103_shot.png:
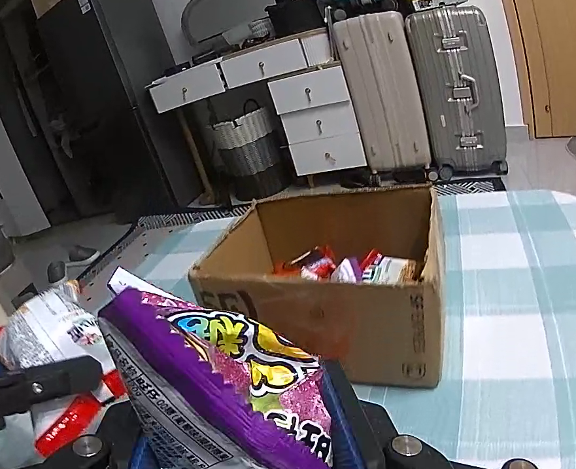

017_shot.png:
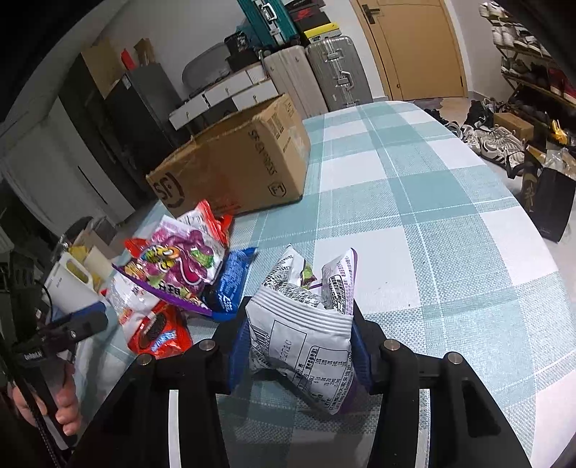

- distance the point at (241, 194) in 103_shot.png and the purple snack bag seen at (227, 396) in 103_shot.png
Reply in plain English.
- Straight-line distance, the point at (241, 194) in 103_shot.png to the purple snack bag seen at (227, 396) in 103_shot.png: 2.03m.
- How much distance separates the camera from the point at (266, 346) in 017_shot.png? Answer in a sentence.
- Looking through the camera, the point at (266, 346) in 017_shot.png is about 0.10m away.
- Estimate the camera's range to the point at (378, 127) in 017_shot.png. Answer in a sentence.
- The point at (378, 127) in 017_shot.png lies at roughly 0.30m from the camera.
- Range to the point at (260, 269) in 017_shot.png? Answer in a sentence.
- The z-distance from the camera to the point at (260, 269) in 017_shot.png is 0.19m.
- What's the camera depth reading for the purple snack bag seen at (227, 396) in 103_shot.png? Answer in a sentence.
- The camera's distance to the purple snack bag seen at (227, 396) in 103_shot.png comes out to 0.08m.
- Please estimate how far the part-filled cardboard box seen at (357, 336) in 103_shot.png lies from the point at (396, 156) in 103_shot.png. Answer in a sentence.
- The distance separating the part-filled cardboard box seen at (357, 336) in 103_shot.png and the point at (396, 156) in 103_shot.png is roughly 1.58m.
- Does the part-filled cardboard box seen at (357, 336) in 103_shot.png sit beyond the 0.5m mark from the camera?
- no
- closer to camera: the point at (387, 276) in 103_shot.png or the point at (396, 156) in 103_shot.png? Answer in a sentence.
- Between the point at (387, 276) in 103_shot.png and the point at (396, 156) in 103_shot.png, the lens is nearest to the point at (387, 276) in 103_shot.png.
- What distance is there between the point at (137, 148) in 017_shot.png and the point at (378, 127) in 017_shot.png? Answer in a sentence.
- The Euclidean distance from the point at (137, 148) in 017_shot.png to the point at (378, 127) in 017_shot.png measures 2.37m.
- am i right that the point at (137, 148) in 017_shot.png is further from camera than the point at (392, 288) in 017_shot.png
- yes
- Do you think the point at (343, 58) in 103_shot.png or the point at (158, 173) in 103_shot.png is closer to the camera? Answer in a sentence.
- In the depth comparison of the point at (343, 58) in 103_shot.png and the point at (158, 173) in 103_shot.png, the closer one is the point at (343, 58) in 103_shot.png.
